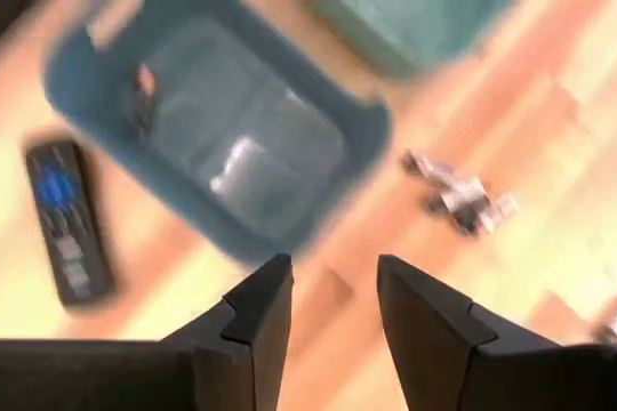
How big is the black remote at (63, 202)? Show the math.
Actual span ~ 12.9 cm
Opposite edges: (48, 141), (90, 304)
Apparent span = sqrt((90 - 48)**2 + (304 - 141)**2) = 168 px
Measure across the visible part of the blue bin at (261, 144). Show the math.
Actual span ~ 20.6 cm
Opposite edges: (123, 30), (334, 203)
Apparent span = sqrt((334 - 123)**2 + (203 - 30)**2) = 273 px
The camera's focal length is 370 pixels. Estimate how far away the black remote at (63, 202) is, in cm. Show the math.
Distance from the camera = focal length * actual span / apparent span = 370 * 12.9 / 168 = 28.4 cm
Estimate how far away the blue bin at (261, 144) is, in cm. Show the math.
Distance from the camera = focal length * actual span / apparent span = 370 * 20.6 / 273 = 27.9 cm
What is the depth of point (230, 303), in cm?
7.4
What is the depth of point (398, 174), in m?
0.320
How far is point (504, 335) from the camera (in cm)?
6.2
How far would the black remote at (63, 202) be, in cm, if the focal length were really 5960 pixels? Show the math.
Distance from the camera = focal length * actual span / apparent span = 5960 * 12.9 / 168 = 457.6 cm
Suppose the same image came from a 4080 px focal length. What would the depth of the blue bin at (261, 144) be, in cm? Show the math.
Distance from the camera = focal length * actual span / apparent span = 4080 * 20.6 / 273 = 307.9 cm
